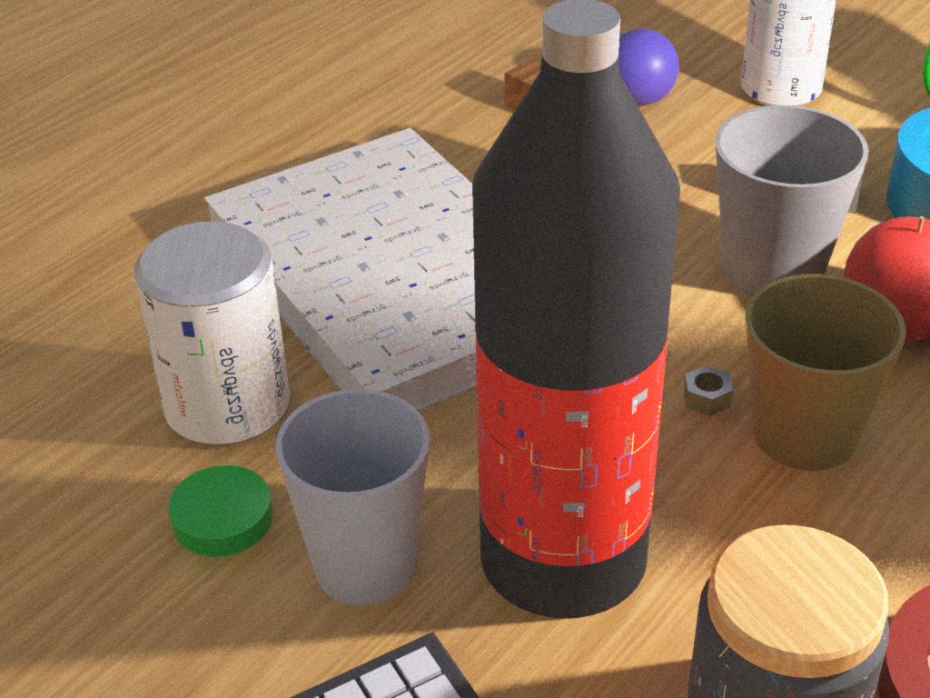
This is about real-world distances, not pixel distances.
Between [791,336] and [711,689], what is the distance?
257 mm

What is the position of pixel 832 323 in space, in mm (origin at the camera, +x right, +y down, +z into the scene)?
(207, -15, 821)

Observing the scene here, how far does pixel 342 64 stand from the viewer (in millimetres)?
1164

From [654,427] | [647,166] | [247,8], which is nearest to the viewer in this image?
[647,166]

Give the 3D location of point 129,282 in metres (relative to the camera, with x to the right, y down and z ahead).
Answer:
(-0.220, -0.044, 0.955)

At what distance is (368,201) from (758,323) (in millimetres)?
294

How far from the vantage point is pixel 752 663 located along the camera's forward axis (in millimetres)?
614

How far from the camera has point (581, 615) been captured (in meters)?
0.73

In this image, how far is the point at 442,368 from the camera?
0.85 m

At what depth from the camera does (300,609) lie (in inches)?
29.29

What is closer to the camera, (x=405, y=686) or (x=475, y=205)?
(x=475, y=205)

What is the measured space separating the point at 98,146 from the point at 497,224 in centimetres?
56.9

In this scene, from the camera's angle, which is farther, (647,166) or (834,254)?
(834,254)

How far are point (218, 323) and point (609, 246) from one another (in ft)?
0.88

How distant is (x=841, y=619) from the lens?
0.61 meters

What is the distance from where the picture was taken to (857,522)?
2.563 feet

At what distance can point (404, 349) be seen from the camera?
0.86m
